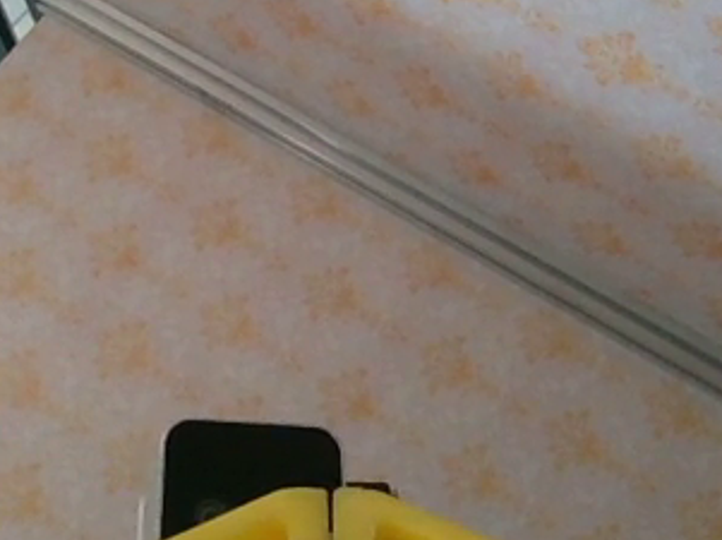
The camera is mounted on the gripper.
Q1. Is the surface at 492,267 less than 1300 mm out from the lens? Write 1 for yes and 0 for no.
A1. 1

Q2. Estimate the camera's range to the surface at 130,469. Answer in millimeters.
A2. It's 783 mm away.

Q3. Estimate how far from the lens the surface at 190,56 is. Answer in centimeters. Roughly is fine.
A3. I'd estimate 89 cm.

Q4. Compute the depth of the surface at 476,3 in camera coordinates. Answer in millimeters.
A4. Its depth is about 621 mm.

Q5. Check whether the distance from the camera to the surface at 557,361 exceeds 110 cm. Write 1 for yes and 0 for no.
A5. 0

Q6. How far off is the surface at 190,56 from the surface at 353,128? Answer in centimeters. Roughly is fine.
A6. I get 18 cm.

